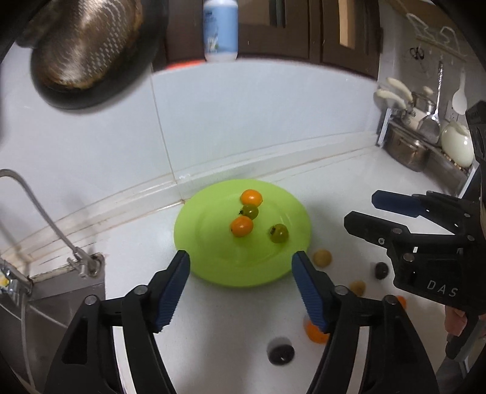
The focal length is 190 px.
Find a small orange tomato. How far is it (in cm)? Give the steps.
Position in the image: (242, 226)
Endpoints: (231, 231), (252, 221)
Size in the image = sqrt((252 - 231)^2 + (231 - 221)^2) = 23 px
Physical size ≈ 3.5 cm
Depth = focal length * physical size / size in the image = 190 * 3.5 / 23 = 28.9 cm
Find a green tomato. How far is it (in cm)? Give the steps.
Position in the image: (279, 233)
Endpoints: (269, 233), (288, 233)
Size in the image = 288 - 269 = 19 px
Physical size ≈ 2.9 cm
Depth = focal length * physical size / size in the image = 190 * 2.9 / 19 = 29.0 cm
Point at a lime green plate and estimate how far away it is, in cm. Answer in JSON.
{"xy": [223, 259], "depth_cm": 26.0}
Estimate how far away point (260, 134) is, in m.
0.358
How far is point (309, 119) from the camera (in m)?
0.381
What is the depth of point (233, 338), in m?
0.184
